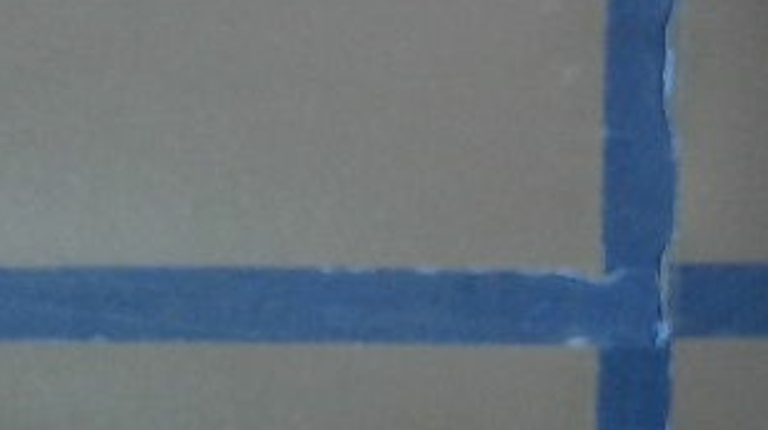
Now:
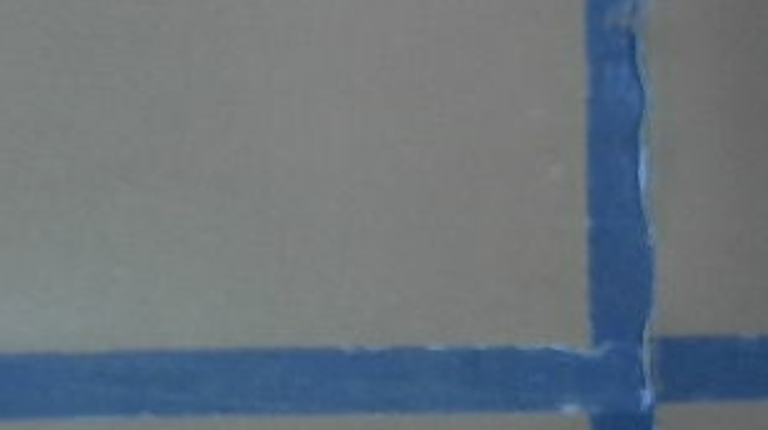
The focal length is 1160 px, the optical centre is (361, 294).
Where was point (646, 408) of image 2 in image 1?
[662, 343]
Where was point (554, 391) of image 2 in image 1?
[558, 321]
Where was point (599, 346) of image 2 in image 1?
[611, 272]
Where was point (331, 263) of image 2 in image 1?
[311, 172]
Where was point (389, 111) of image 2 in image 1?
out of view
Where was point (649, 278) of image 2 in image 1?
[670, 197]
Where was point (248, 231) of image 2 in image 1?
[218, 133]
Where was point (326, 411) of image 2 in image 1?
[302, 339]
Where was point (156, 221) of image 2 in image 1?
[113, 120]
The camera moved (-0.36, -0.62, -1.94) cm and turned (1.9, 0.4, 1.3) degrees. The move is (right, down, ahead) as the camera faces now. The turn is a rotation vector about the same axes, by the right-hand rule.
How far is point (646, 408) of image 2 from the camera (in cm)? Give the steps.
Same point in image 1: (662, 343)
Lens distortion: small
Without the rotation = (662, 343) rotated by (-1.9, -0.4, -1.3) degrees = (655, 375)
Parallax in y = 375 - 408 = -33 px
Pixels from centre = 375 - 294 = 81 px
Depth = (focal length · move down - pixels from centre · move ahead) / parallax = (1160 · (-0.62) - 81 · (-1.94)) / (-33) = (-719.2 - (-157.14)) / (-33) = -562.06 / (-33) = 17.0 cm
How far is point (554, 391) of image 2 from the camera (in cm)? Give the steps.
Same point in image 1: (558, 321)
Lens distortion: small
Without the rotation = (558, 321) rotated by (-1.9, -0.4, -1.3) degrees = (551, 355)
Parallax in y = 355 - 391 = -36 px
Pixels from centre = 355 - 294 = 61 px
Depth = (focal length · move down - pixels from centre · move ahead) / parallax = (1160 · (-0.62) - 61 · (-1.94)) / (-36) = (-719.2 - (-118.34)) / (-36) = -600.86 / (-36) = 16.7 cm
